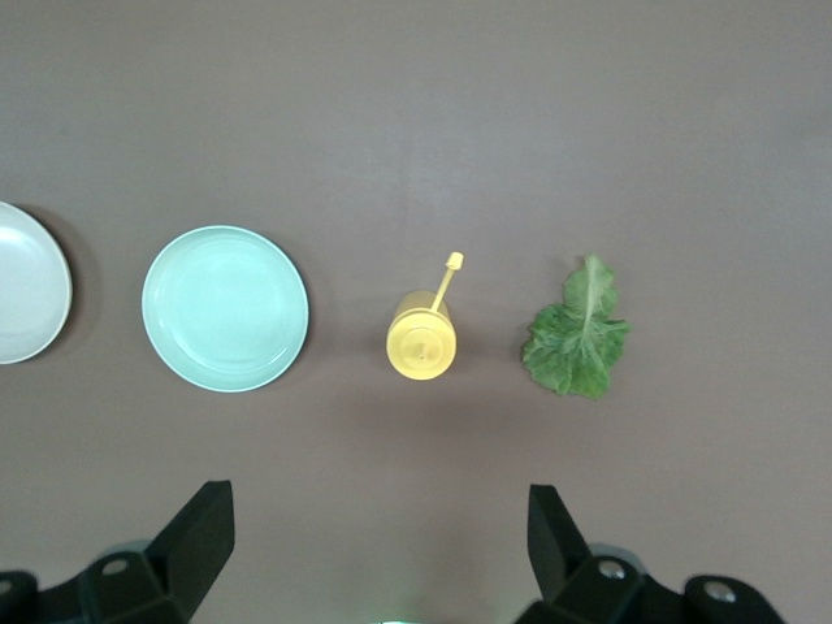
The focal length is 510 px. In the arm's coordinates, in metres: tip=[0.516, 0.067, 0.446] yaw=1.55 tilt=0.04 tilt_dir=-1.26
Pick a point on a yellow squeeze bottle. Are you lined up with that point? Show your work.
Yellow squeeze bottle: at (420, 334)
Going straight down, the gripper lands at: (415, 341)
Offset right in the image ≈ 0.004 m
Offset up in the image ≈ 0.006 m
Image right, in the arm's axes = (cos(yaw), sin(yaw)) = (cos(1.55), sin(1.55)) = (0.021, 1.000)
Image up, in the arm's axes = (-sin(yaw), cos(yaw)) = (-1.000, 0.021)
Move = offset right · image right + offset up · image up = 0.004 · (0.021, 1.000) + 0.006 · (-1.000, 0.021) = (-0.006, 0.004) m
New position = tip + move = (0.516, 0.067) + (-0.006, 0.004) = (0.510, 0.071) m
Length of the move = √((-0.006)² + 0.004²) = 0.007 m
Lined up (within 0.02 m)? 0.007 < 0.02, so yes
